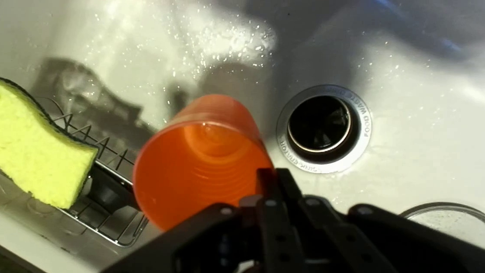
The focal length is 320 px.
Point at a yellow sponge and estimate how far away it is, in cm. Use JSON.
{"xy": [21, 138], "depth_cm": 26.6}
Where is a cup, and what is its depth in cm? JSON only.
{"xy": [194, 173], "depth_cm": 22.1}
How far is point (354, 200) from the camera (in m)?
0.418
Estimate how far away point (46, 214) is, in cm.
30.1
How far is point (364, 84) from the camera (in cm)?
37.1
